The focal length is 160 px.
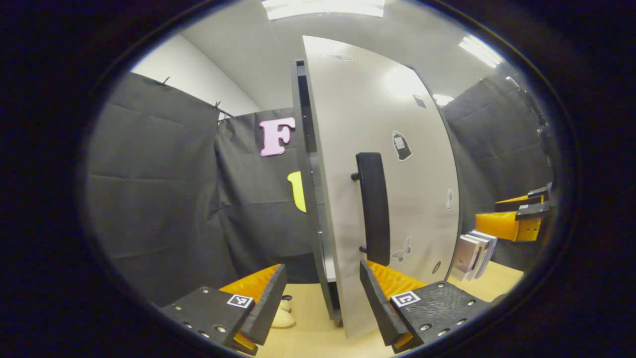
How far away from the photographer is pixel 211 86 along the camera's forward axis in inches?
52.88

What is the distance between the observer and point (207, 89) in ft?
4.22

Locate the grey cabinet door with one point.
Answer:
(397, 149)

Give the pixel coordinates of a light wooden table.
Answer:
[308,343]

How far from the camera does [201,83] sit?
1160mm
